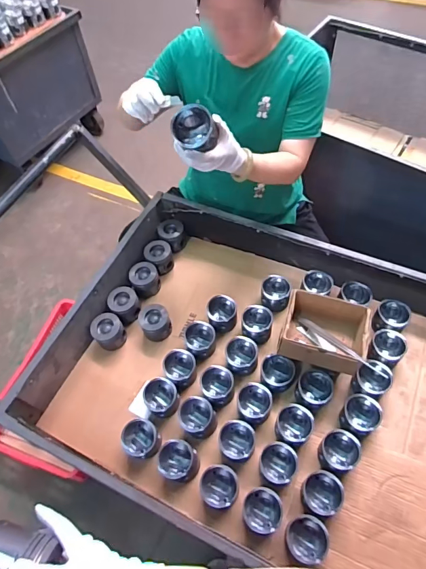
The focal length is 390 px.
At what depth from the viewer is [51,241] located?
205.2cm

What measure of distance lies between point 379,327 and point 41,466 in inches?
44.38

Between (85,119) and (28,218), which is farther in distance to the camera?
(85,119)

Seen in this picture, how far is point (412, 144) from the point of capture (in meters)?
1.79

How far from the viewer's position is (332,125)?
1843mm

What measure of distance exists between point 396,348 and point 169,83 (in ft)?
3.04

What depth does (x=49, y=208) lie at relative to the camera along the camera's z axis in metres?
2.12

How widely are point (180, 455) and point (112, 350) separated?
357 millimetres

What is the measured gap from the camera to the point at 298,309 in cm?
103.1

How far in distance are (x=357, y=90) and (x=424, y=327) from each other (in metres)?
1.40

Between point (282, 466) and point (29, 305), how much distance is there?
1410 mm

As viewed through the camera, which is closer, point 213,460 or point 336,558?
point 336,558

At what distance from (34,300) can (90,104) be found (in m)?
1.25

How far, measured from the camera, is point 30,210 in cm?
209.6

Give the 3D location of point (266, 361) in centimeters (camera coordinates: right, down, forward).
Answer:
(13.5, 19.5, 99.4)

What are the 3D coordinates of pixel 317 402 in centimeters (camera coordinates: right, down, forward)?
(24.6, 27.6, 91.9)

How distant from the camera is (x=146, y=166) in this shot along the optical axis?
239.2cm

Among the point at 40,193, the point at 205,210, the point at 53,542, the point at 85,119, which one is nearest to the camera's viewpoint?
the point at 53,542

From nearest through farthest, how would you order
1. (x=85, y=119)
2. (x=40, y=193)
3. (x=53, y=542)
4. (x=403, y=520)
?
(x=53, y=542)
(x=403, y=520)
(x=40, y=193)
(x=85, y=119)

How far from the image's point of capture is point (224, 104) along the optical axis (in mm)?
1036

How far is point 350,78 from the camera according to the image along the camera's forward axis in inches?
76.11

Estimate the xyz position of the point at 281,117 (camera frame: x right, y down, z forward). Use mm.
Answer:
(175, -428, 1003)

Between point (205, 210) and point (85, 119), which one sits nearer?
point (205, 210)
